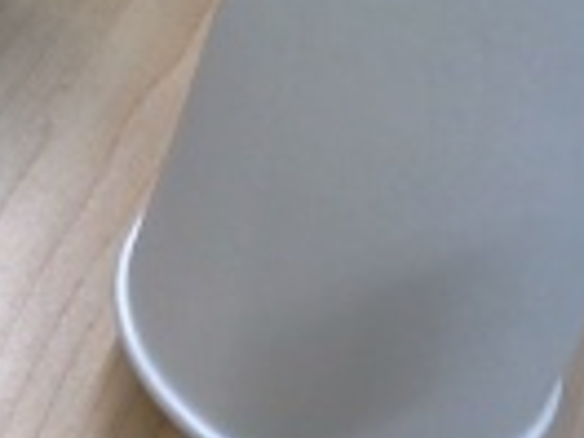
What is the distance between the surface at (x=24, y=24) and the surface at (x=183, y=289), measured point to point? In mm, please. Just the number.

109

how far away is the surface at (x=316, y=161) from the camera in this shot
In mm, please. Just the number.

140

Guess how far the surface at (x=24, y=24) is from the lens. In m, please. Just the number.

0.243

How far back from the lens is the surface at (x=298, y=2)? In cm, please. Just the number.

13.4

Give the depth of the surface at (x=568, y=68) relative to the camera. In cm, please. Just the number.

12.5

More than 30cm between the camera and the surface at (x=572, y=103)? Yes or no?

No.

